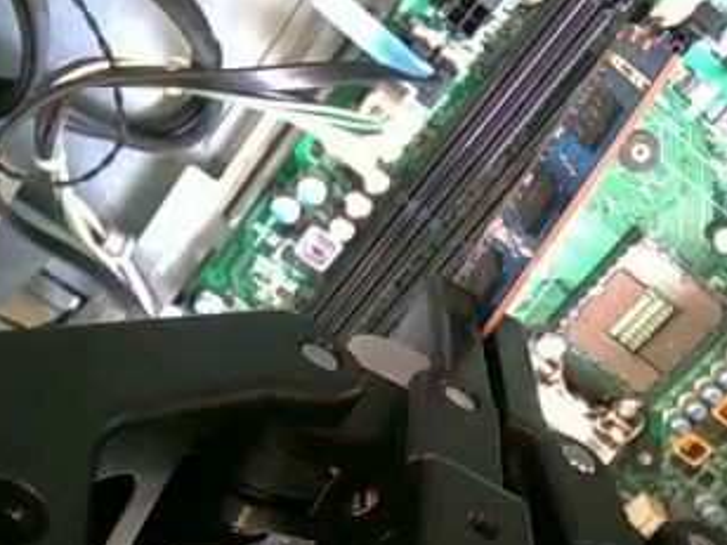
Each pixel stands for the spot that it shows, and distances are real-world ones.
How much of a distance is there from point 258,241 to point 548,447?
0.174 metres

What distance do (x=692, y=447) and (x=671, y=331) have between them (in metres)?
0.043

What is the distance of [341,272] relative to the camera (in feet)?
0.932

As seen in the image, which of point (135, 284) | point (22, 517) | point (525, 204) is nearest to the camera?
point (22, 517)

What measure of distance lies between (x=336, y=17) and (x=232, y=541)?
173mm

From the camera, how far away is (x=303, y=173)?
0.277 metres

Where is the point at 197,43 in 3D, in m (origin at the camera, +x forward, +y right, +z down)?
(0.253, -0.043, -0.059)

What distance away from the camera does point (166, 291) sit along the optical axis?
30.0 cm

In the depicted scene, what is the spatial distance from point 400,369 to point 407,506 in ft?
0.124

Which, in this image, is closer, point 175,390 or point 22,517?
point 22,517

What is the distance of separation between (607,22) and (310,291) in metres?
0.117

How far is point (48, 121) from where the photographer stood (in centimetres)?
24.1

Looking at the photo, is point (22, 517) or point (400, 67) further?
point (400, 67)

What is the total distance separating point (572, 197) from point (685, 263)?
131 mm

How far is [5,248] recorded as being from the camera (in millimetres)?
267

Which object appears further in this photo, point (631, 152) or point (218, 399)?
point (631, 152)

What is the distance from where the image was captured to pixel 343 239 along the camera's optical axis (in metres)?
0.278

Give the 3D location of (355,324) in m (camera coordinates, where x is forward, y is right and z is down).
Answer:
(0.290, -0.002, 0.016)

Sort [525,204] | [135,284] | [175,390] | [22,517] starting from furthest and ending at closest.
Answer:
1. [135,284]
2. [525,204]
3. [175,390]
4. [22,517]

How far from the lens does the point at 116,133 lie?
0.287 meters

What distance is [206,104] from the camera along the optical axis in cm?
27.4

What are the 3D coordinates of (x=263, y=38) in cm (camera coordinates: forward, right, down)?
(28.1, -2.9, -6.7)

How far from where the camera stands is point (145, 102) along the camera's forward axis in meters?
0.291
